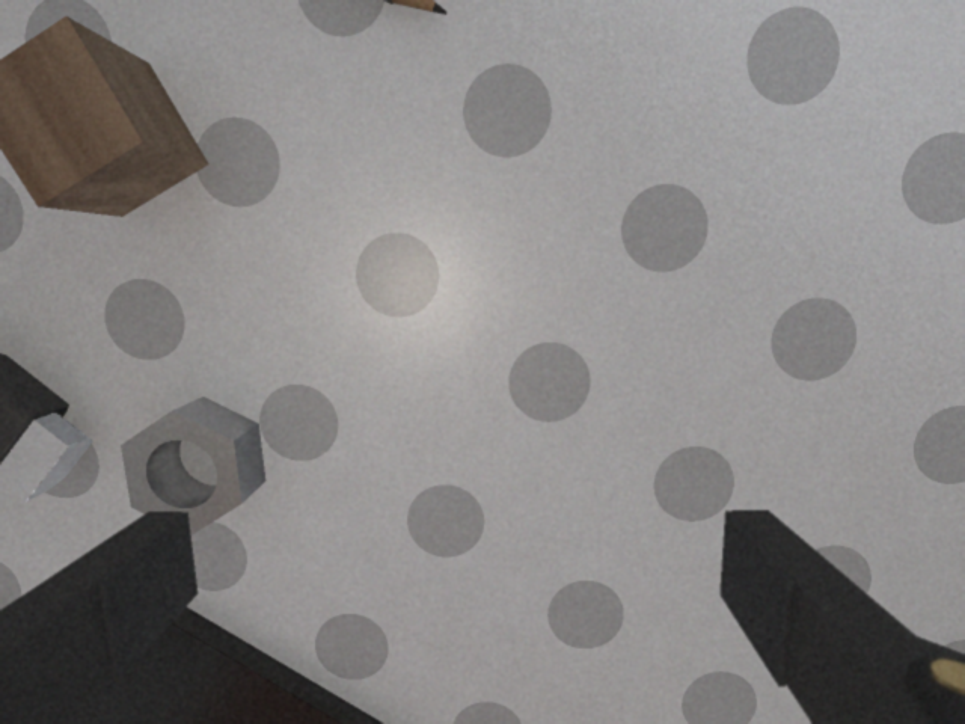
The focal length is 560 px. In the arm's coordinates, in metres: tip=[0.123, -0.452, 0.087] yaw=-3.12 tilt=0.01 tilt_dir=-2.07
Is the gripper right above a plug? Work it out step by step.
Plug: pixel (33, 433)
Going straight down, the gripper lands at: (470, 443)
Offset right in the image ≈ -0.123 m
Offset up in the image ≈ 0.008 m
Image right, in the arm's axes = (cos(yaw), sin(yaw)) = (cos(-3.12), sin(-3.12)) = (-1.000, -0.022)
Image up, in the arm's axes = (-sin(yaw), cos(yaw)) = (0.022, -1.000)
Move = offset right × image right + offset up × image up = -0.123 × (-1.000, -0.022) + 0.008 × (0.022, -1.000) = (0.123, -0.005) m
Target = tip + move = (0.123, -0.452) + (0.123, -0.005) = (0.246, -0.457) m
Length of the move = √(0.123² + (-0.005)²) = 0.123 m
Lined up (within 0.02 m)? 0.123 ≥ 0.02, so no
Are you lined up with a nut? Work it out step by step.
Nut: pixel (169, 475)
Going straight down, the gripper lands at: (470, 443)
Offset right in the image ≈ -0.089 m
Offset up in the image ≈ -0.007 m
Image right, in the arm's axes = (cos(yaw), sin(yaw)) = (cos(-3.12), sin(-3.12)) = (-1.000, -0.022)
Image up, in the arm's axes = (-sin(yaw), cos(yaw)) = (0.022, -1.000)
Move = offset right × image right + offset up × image up = -0.089 × (-1.000, -0.022) + (-0.007) × (0.022, -1.000) = (0.089, 0.009) m
Target = tip + move = (0.123, -0.452) + (0.089, 0.009) = (0.212, -0.443) m
Length of the move = √(0.089² + 0.009²) = 0.089 m
Lined up (within 0.02 m)? 0.089 ≥ 0.02, so no
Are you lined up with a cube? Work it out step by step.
Cube: pixel (91, 124)
Going straight down, the gripper lands at: (470, 443)
Offset right in the image ≈ -0.083 m
Offset up in the image ≈ 0.086 m
Image right, in the arm's axes = (cos(yaw), sin(yaw)) = (cos(-3.12), sin(-3.12)) = (-1.000, -0.022)
Image up, in the arm's axes = (-sin(yaw), cos(yaw)) = (0.022, -1.000)
Move = offset right × image right + offset up × image up = -0.083 × (-1.000, -0.022) + 0.086 × (0.022, -1.000) = (0.085, -0.084) m
Target = tip + move = (0.123, -0.452) + (0.085, -0.084) = (0.208, -0.536) m
Length of the move = √(0.085² + (-0.084)²) = 0.120 m
Lined up (within 0.02 m)? 0.120 ≥ 0.02, so no
